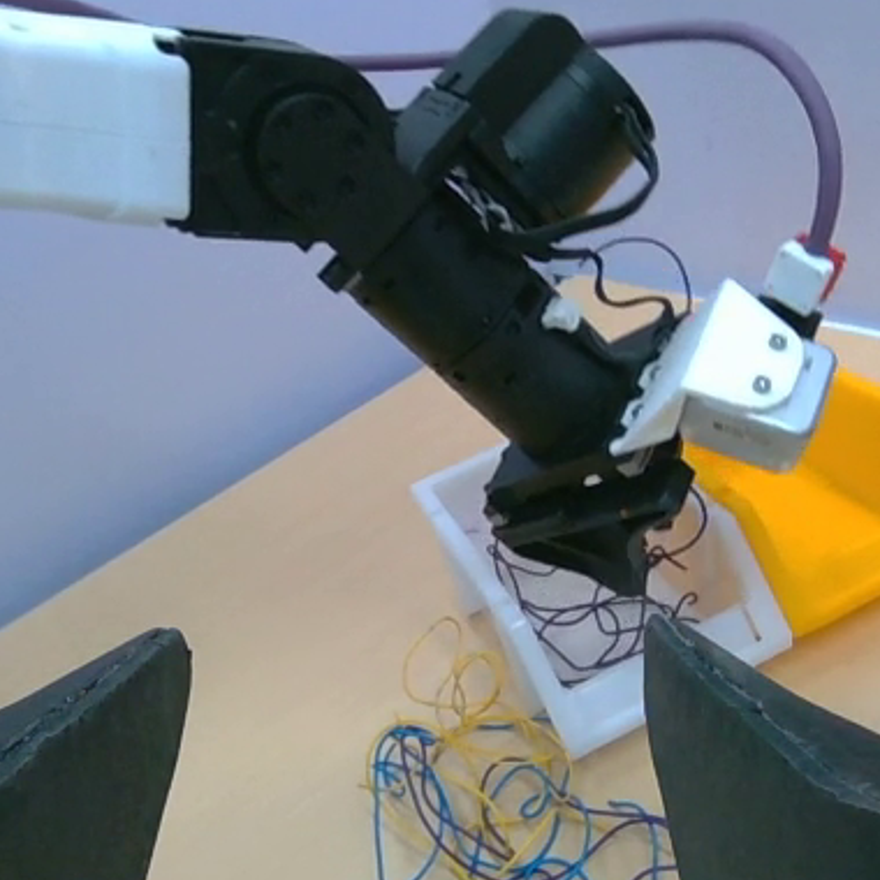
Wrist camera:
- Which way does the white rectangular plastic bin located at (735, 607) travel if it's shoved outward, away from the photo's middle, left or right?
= right
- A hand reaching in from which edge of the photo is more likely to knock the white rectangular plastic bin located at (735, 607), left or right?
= right
